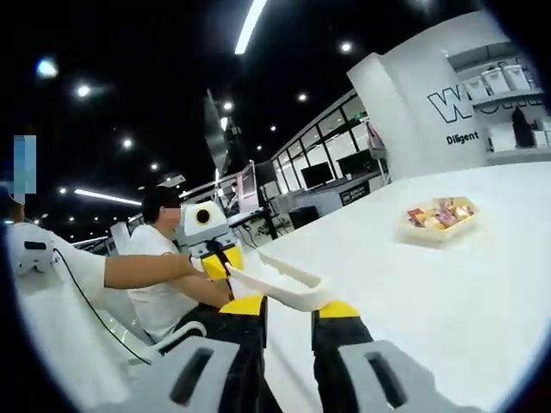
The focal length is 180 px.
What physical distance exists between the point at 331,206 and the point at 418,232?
2240 mm

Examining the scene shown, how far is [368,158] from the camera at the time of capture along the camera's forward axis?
2681 millimetres

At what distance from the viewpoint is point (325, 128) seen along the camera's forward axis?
399.0 cm

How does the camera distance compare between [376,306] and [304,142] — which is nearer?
[376,306]

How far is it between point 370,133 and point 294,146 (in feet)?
10.04

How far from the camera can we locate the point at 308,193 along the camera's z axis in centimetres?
298.6

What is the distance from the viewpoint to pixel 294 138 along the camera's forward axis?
498.3 cm

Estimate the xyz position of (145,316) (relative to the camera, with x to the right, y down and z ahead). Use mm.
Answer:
(-562, 407, 483)

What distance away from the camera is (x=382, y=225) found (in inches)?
18.35

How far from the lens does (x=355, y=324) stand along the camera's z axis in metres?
0.07

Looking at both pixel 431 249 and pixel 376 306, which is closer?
pixel 376 306

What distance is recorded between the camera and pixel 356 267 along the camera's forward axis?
32.5 centimetres

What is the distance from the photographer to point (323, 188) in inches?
107.74

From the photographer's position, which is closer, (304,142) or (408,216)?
(408,216)

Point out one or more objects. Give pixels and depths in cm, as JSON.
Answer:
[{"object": "tray", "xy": [439, 234], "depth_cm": 23.8}]

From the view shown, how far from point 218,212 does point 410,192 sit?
796mm

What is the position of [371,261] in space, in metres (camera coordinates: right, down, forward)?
(0.170, 0.091, 0.322)

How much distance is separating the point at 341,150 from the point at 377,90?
1.94 metres
